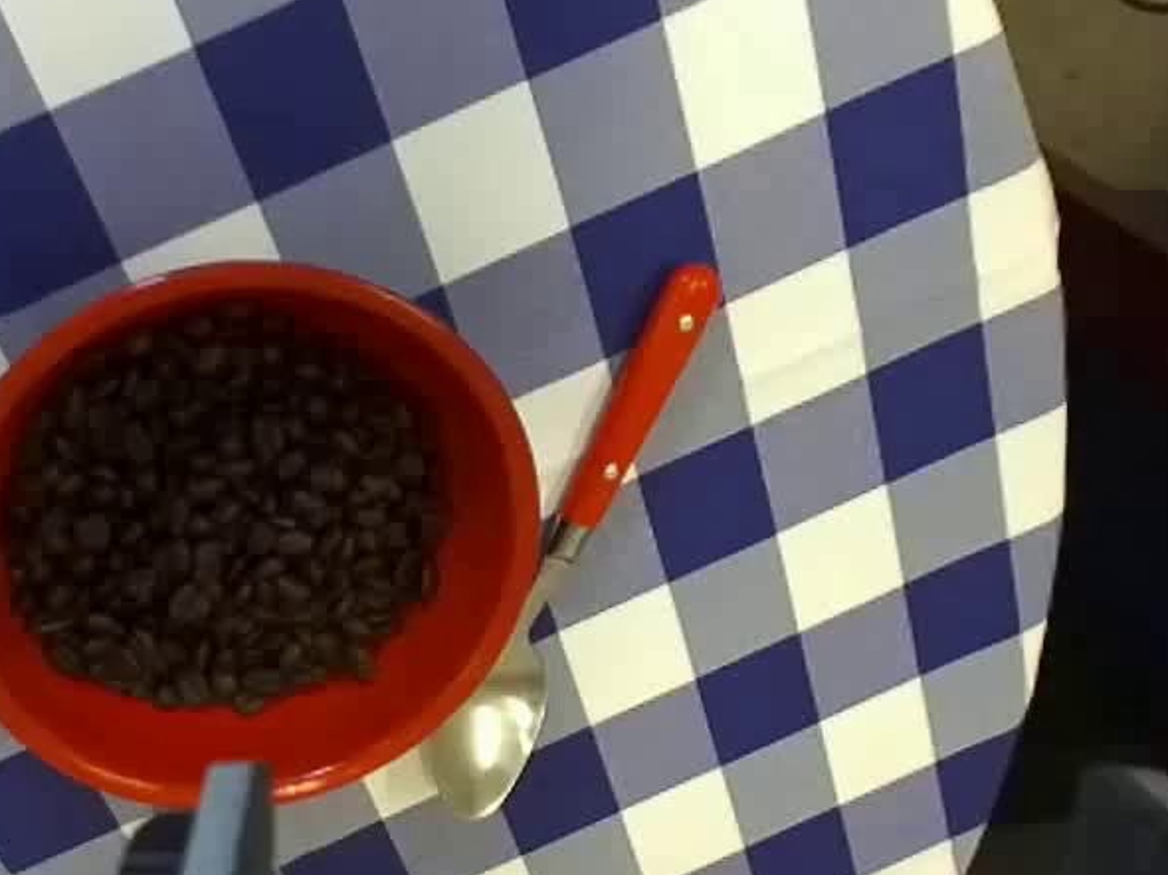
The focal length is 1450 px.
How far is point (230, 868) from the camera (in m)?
0.13
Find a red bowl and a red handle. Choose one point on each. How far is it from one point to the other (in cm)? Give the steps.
Red bowl: pixel (129, 745), depth ≈ 41.7 cm
Red handle: pixel (676, 325), depth ≈ 43.9 cm
Gap across the image ≈ 20.5 cm
Depth gap = 43.9 - 41.7 = 2.2 cm
Straight-line distance = √(gap across the image² + depth gap²) = √(20.5² + 2.2²) = 20.6 cm
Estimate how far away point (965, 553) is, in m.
0.52
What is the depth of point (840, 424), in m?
0.48
